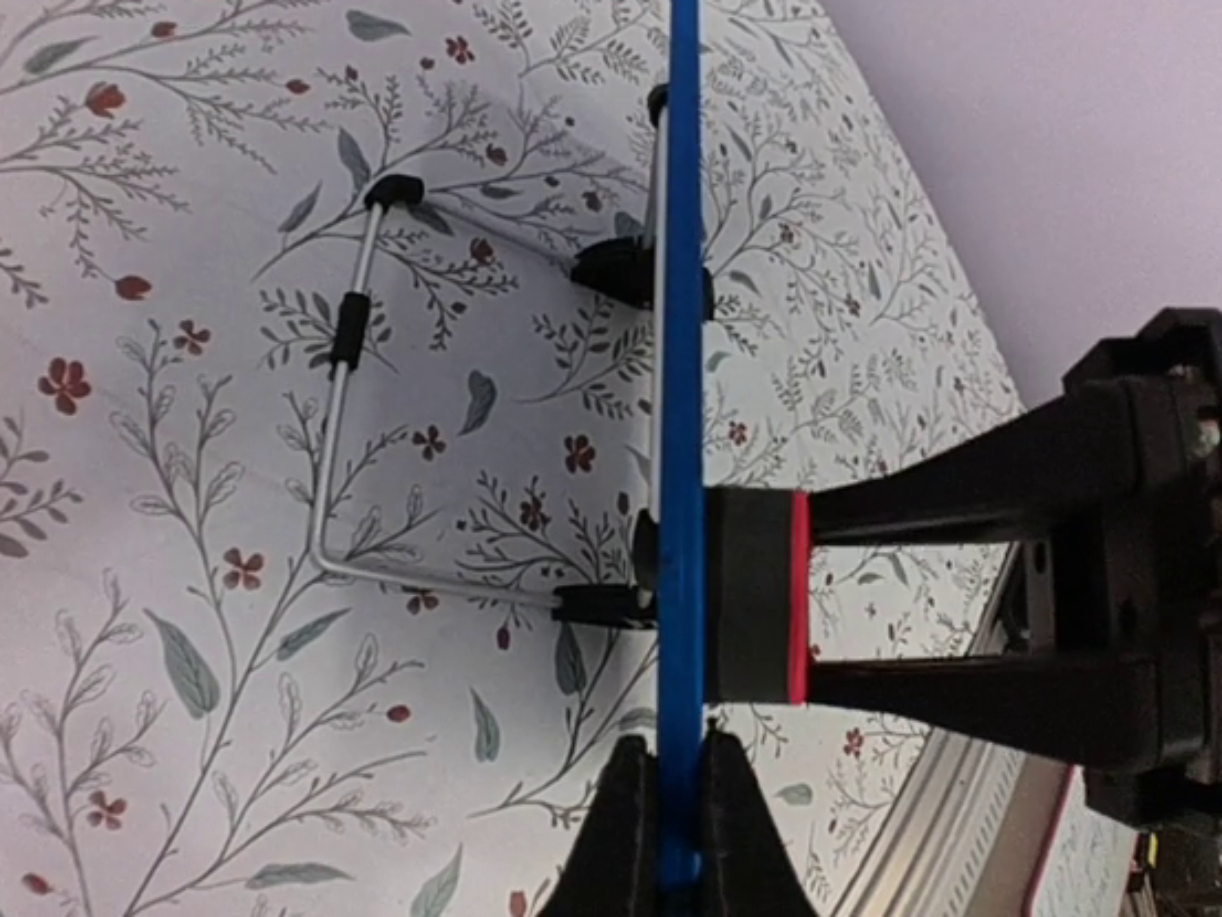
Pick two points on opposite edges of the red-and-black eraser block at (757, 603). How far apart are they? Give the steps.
Physical size: about 3.5 cm
Opposite edges: (756, 701), (759, 489)
Size in the image = sqrt((759 - 756)^2 + (701 - 489)^2) = 212 px
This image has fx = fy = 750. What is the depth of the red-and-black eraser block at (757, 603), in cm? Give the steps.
Distance from the camera = focal length * physical size / size in the image = 750 * 3.5 / 212 = 12.4 cm
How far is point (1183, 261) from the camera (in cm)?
62.0
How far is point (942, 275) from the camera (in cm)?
66.6
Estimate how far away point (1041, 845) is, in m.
0.500
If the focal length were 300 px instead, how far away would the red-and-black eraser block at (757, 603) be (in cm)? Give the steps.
Distance from the camera = focal length * physical size / size in the image = 300 * 3.5 / 212 = 5.0 cm
